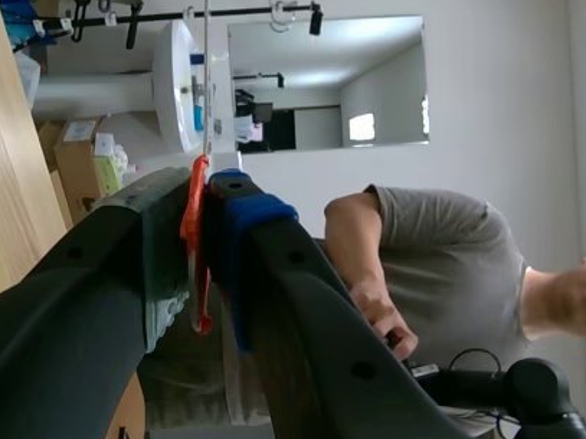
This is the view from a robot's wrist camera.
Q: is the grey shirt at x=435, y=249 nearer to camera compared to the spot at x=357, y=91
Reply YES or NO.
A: YES.
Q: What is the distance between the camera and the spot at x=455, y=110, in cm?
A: Maybe 242.7 centimeters.
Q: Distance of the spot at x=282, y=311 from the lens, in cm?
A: Looks like 8.2 centimeters.
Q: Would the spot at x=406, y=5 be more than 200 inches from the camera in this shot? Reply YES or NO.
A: NO.
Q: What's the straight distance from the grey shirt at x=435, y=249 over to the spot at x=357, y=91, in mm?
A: It comes to 1696 millimeters.
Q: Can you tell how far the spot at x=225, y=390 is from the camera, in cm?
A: About 111.3 centimeters.
